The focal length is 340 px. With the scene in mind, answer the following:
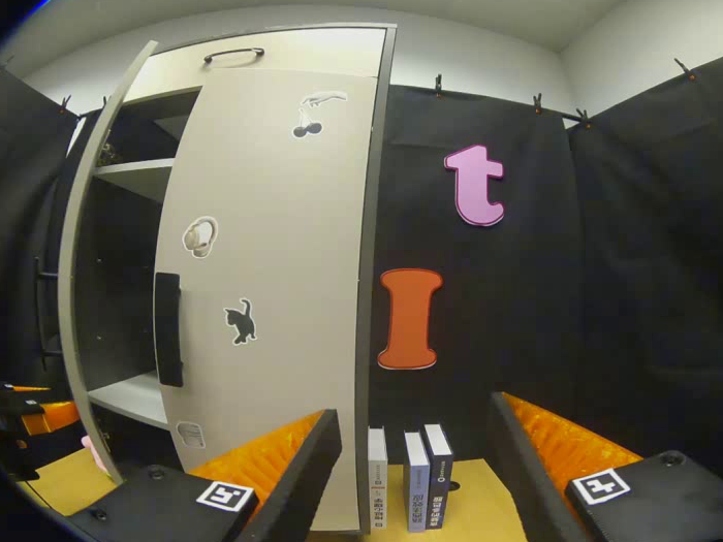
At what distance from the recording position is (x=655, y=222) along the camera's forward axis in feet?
2.169

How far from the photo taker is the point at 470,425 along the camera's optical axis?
0.889 m

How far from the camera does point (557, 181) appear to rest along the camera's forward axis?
3.127ft

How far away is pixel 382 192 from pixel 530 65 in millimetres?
1515

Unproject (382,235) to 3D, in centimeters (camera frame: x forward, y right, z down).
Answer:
(95.1, 6.1, -11.6)

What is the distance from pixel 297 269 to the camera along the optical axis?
0.434 meters

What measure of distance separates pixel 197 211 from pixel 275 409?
0.340m

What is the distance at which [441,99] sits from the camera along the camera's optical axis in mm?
1022

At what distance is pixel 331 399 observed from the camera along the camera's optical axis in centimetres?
41.9

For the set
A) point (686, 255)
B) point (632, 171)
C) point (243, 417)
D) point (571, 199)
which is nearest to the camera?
point (243, 417)

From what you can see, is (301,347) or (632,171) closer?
(301,347)

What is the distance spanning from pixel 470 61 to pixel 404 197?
4.087ft

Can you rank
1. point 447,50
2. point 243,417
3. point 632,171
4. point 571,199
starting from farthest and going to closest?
point 447,50 > point 571,199 > point 632,171 > point 243,417

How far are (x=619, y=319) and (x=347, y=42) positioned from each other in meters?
1.077

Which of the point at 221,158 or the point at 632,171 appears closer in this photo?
the point at 221,158

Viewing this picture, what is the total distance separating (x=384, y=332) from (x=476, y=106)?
0.955 meters

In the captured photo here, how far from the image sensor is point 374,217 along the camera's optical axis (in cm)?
44.0

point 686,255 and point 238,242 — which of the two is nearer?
point 238,242

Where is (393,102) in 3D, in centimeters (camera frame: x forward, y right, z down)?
(101.5, 9.3, -66.9)

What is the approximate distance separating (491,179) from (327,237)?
0.763 metres

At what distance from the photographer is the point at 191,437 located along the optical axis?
1.335 ft

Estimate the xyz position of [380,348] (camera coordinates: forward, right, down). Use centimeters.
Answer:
(90.9, 5.1, 24.9)

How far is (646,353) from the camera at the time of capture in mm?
649
